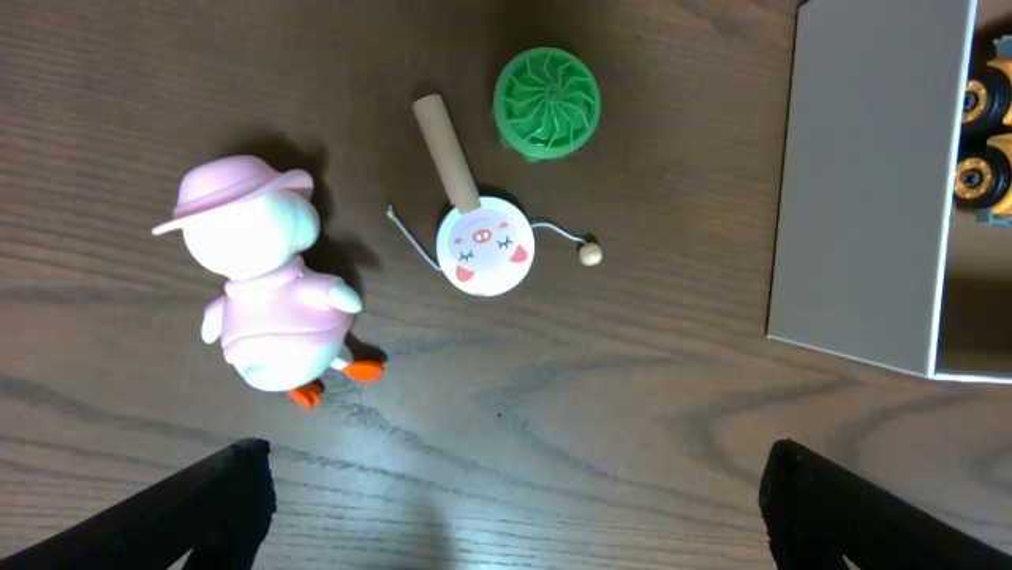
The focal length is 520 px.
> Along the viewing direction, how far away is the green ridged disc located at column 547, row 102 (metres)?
0.239m
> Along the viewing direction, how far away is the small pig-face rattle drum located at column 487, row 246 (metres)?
0.258m
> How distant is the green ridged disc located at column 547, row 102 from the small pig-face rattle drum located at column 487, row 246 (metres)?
0.074m
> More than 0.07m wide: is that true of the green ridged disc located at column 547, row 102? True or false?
false
